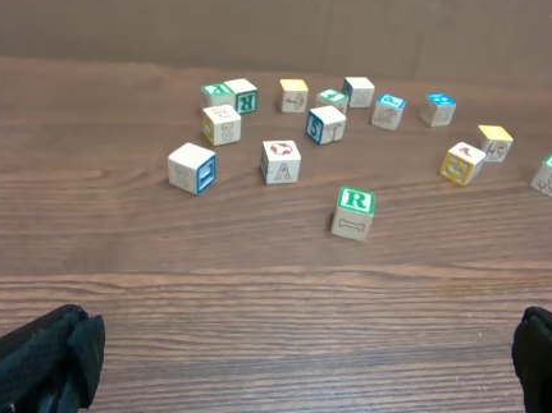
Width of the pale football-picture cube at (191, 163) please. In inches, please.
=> 1.6
